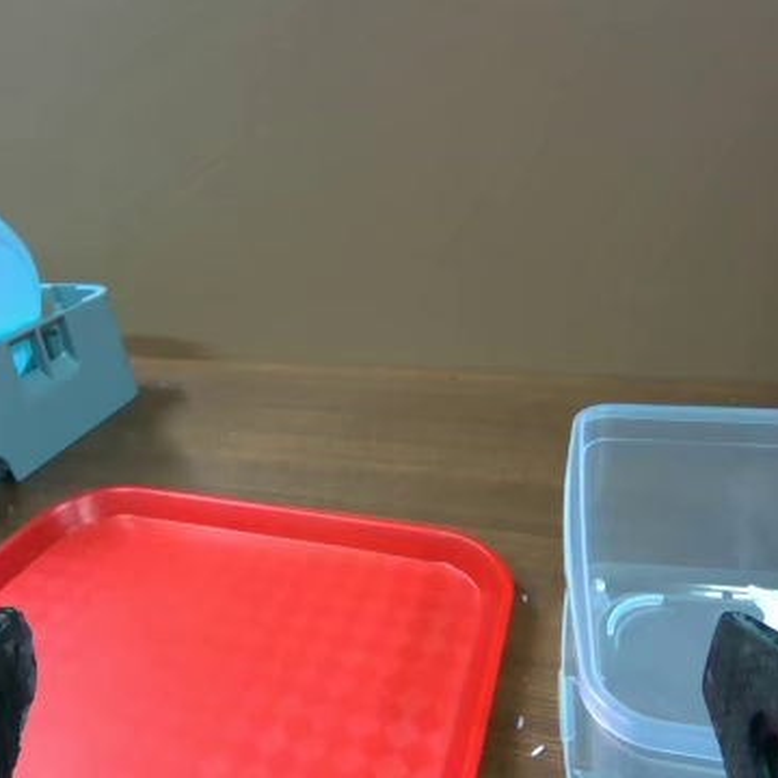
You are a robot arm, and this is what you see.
Operator: In this image, is the red tray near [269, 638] less than 22 centimetres from the tips of the fingers? Answer yes or no.
Robot: no
